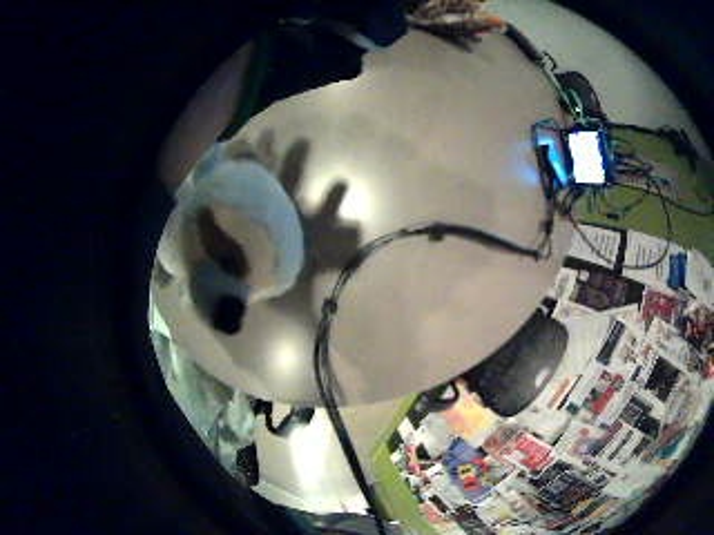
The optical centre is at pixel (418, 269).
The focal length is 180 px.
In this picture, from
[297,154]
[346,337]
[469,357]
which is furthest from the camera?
[469,357]

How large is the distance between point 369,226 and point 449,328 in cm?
13.5

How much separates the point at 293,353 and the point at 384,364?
3.46 inches

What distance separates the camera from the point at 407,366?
0.586 feet

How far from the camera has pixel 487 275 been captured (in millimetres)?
201

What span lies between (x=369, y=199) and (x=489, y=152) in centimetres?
14.6

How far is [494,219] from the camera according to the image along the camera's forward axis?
0.621 feet

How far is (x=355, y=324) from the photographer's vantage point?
0.142m

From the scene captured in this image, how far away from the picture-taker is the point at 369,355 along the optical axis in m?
0.153

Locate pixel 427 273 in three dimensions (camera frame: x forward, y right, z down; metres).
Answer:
(0.164, 0.008, 0.003)

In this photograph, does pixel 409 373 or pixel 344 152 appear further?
pixel 409 373

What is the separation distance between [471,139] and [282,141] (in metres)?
0.172

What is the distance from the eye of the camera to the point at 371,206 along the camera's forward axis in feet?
0.412

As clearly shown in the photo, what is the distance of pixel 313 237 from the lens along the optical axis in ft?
0.367

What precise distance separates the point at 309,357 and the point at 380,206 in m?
0.138

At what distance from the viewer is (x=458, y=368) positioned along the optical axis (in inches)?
8.79

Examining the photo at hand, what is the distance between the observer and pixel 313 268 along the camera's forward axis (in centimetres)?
11.6

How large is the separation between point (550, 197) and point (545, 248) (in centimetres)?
9.0

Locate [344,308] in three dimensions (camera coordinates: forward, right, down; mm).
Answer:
(135, -58, 31)

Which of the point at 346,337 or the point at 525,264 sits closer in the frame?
the point at 346,337

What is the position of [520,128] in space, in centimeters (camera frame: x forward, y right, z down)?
(18.3, 14.8, -20.5)

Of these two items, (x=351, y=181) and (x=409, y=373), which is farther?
(x=409, y=373)

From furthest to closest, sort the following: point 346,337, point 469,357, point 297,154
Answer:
point 469,357, point 346,337, point 297,154
